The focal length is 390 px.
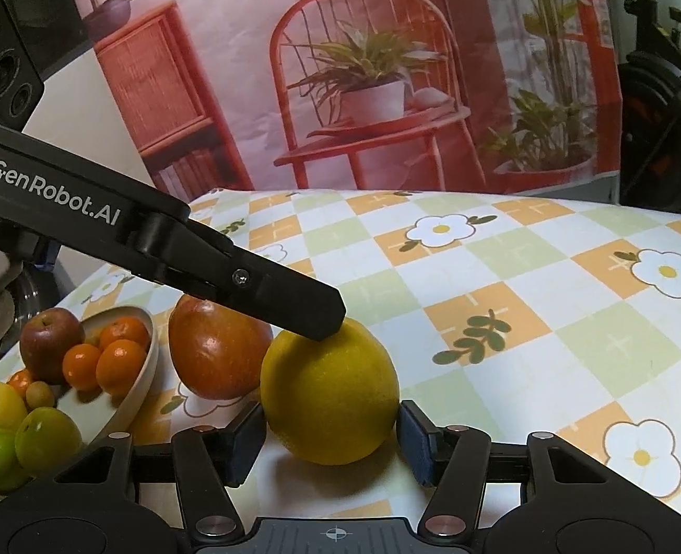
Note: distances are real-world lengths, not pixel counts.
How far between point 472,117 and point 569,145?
305 mm

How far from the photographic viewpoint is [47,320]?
25.9cm

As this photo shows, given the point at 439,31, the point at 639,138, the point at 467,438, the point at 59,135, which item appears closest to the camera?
the point at 467,438

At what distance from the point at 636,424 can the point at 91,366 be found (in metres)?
0.328

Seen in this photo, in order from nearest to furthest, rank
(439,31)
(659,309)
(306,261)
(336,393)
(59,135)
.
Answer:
(336,393) → (659,309) → (306,261) → (439,31) → (59,135)

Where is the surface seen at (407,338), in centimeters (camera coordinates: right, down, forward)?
(3.7, 3.4, 21.3)

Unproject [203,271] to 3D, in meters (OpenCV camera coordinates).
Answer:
(-0.034, -0.002, 0.094)

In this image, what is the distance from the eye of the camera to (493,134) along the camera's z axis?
2.803 feet

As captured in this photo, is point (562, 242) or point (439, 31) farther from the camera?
point (439, 31)

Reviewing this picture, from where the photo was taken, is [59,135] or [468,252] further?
[59,135]

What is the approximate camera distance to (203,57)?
0.680 meters

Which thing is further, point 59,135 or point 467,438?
point 59,135

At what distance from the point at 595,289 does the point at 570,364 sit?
0.066 meters

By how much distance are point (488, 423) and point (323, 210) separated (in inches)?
11.80

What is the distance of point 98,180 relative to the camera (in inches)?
2.62

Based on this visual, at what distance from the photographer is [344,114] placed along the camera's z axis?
0.796m

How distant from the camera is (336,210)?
0.399m

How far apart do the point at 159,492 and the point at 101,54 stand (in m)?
0.868

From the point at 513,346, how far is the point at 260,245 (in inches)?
10.47

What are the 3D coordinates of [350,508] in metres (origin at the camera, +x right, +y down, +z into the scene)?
(0.004, 0.092, 0.137)

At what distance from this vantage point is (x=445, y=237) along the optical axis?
296 millimetres

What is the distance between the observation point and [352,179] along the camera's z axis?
0.876 m

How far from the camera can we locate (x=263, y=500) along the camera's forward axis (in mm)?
149
